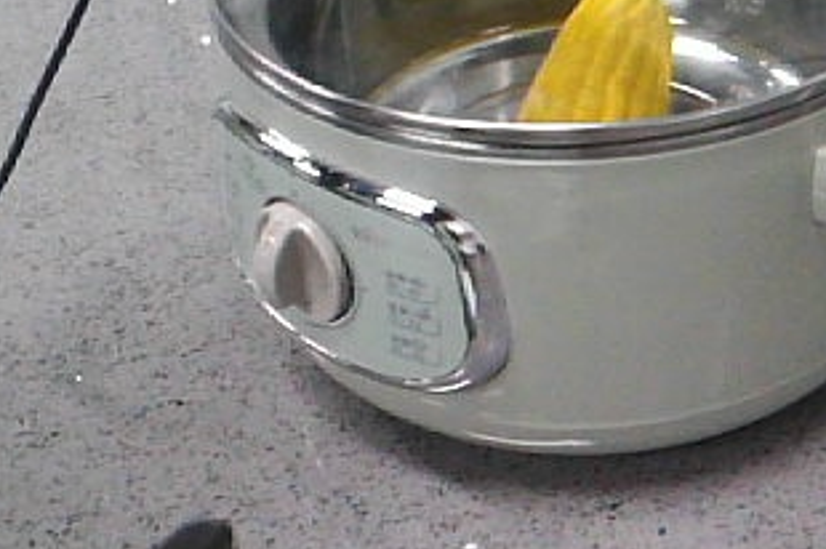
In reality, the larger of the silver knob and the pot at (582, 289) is the pot.
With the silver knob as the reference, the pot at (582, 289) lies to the right in the picture.
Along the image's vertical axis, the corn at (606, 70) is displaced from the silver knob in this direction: up.
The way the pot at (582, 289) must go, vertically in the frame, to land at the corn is up.
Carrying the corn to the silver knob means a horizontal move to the left in the frame.
